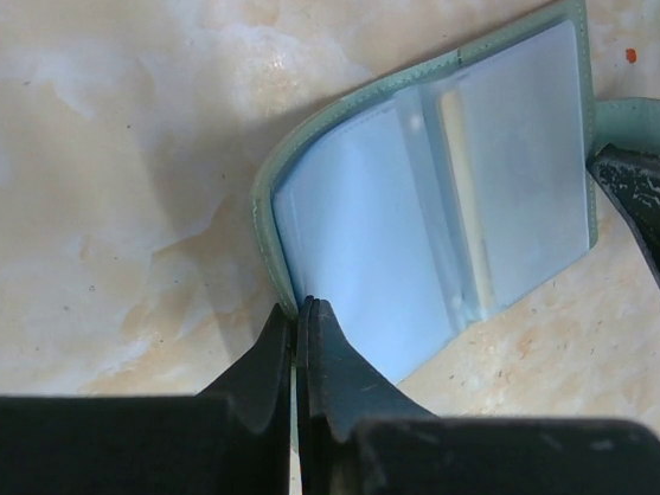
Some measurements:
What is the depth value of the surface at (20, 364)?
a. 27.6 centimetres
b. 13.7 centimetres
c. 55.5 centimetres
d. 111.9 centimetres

b. 13.7 centimetres

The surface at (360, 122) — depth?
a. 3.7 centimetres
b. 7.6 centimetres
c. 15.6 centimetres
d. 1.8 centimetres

c. 15.6 centimetres

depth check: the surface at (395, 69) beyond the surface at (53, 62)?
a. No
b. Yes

b. Yes

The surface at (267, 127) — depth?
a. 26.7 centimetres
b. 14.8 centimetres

b. 14.8 centimetres

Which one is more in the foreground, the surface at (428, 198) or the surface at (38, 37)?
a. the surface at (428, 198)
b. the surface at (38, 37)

b. the surface at (38, 37)

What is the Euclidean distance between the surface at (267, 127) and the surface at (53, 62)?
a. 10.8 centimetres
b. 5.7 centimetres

b. 5.7 centimetres

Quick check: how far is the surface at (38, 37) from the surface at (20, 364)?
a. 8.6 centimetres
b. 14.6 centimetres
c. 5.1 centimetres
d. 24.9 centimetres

a. 8.6 centimetres

